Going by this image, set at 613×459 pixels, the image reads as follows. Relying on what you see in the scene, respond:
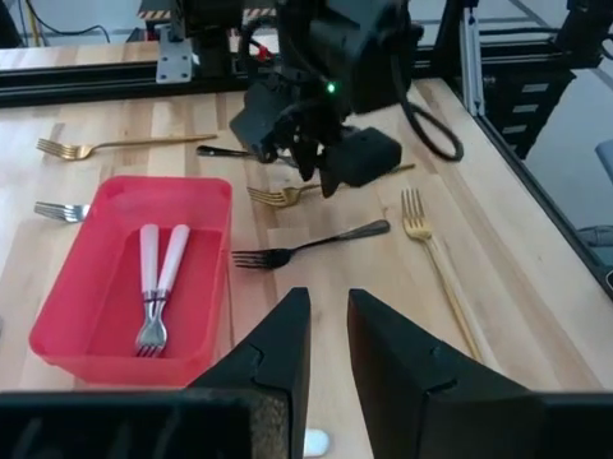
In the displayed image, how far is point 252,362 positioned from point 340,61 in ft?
0.857

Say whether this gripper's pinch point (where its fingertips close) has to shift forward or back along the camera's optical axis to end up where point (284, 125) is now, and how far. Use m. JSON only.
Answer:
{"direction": "forward", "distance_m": 0.244}

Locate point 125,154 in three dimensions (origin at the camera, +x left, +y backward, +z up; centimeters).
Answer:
(22.9, -51.5, 9.4)

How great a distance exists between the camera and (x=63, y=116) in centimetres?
56.0

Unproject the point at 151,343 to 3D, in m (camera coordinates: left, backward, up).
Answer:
(0.132, -0.344, -0.097)

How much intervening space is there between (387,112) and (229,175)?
255 millimetres

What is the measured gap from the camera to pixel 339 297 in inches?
15.48

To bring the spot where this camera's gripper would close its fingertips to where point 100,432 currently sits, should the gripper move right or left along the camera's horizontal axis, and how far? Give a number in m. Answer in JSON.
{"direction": "left", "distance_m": 0.024}

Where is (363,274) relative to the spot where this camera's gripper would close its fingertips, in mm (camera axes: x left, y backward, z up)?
(-50, -303, -25)

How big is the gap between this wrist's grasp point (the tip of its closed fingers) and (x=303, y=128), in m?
0.283

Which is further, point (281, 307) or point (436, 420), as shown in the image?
point (281, 307)

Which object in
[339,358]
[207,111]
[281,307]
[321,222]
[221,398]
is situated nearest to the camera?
[221,398]

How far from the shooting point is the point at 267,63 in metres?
0.637

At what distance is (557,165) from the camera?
1.902 meters

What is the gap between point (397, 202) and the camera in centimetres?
48.3

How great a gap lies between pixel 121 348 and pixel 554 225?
18.28 inches

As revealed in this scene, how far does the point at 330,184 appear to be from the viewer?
44.0cm

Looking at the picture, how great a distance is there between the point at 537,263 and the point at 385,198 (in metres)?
0.171

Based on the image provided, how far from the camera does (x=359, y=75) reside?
28.1 centimetres

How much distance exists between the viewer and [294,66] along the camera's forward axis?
0.349m

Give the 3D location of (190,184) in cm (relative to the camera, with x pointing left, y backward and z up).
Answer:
(11.2, -39.8, 4.4)

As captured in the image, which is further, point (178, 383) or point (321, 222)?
point (321, 222)

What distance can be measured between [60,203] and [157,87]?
23.3cm

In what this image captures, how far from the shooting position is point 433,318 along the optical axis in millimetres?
383

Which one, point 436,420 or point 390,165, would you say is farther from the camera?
point 390,165

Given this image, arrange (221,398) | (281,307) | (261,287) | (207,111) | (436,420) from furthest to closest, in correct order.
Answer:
(207,111) > (261,287) > (281,307) > (436,420) > (221,398)

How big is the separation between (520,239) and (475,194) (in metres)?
0.074
